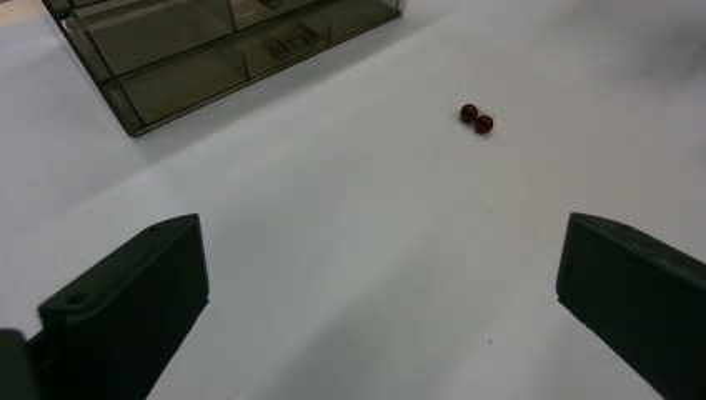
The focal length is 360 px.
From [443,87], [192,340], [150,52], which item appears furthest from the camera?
[443,87]

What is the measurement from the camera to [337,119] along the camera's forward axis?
23.3cm

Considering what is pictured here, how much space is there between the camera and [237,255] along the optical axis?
0.171 meters

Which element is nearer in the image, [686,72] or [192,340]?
[192,340]

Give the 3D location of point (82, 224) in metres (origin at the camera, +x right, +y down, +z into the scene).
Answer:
(-0.134, 0.012, 0.178)

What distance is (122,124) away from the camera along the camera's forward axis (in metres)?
0.205

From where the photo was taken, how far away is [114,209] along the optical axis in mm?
185

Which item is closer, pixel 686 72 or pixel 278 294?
pixel 278 294

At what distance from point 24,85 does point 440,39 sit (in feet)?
1.004

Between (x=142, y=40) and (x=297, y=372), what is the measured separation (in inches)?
7.09

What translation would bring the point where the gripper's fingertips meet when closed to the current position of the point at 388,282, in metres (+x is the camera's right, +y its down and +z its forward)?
(0.007, 0.032, 0.053)

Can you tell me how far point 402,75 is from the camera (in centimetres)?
26.6

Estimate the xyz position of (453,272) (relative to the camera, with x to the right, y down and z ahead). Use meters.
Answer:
(0.048, 0.035, 0.170)

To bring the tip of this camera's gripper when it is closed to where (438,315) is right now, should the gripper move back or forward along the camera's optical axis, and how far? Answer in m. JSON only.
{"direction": "forward", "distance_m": 0.045}

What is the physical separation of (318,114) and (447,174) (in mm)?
91

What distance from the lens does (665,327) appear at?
6.0 cm

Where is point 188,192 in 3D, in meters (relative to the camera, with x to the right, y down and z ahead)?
(-0.087, -0.004, 0.193)

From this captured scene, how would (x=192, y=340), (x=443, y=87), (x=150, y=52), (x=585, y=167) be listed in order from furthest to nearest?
(x=443, y=87) > (x=585, y=167) > (x=150, y=52) > (x=192, y=340)

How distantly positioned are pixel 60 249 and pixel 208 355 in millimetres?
94

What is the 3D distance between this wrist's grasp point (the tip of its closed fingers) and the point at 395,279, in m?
0.063

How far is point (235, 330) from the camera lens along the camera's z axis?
5.89 inches

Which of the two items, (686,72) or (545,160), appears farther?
(686,72)

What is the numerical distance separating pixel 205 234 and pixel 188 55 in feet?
0.352

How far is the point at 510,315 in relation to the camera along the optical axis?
0.158 m

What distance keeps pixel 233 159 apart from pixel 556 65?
25.6 centimetres

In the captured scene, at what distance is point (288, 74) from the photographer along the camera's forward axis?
10.24 inches

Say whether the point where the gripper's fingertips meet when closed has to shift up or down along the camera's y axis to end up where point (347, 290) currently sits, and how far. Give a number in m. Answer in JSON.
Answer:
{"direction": "down", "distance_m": 0.035}
